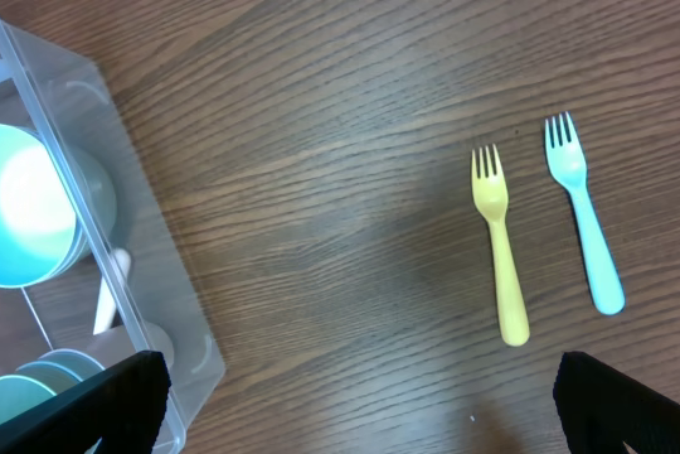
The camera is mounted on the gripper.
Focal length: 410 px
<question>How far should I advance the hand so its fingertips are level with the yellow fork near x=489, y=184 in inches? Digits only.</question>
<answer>8.8</answer>
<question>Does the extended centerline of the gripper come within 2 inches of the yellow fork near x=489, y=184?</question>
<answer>Nope.</answer>
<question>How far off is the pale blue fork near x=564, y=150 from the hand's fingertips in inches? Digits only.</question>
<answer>10.6</answer>
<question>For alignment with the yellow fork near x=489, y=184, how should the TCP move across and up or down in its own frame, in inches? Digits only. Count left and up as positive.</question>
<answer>-3.9, -1.1</answer>
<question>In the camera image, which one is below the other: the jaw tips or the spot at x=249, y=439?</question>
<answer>The spot at x=249, y=439.</answer>
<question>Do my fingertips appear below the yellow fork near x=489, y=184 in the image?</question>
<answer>Yep.</answer>
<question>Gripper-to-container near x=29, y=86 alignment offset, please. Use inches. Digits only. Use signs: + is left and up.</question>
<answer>7.8, 1.8</answer>
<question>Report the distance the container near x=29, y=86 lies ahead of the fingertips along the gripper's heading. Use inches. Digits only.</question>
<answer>7.2</answer>
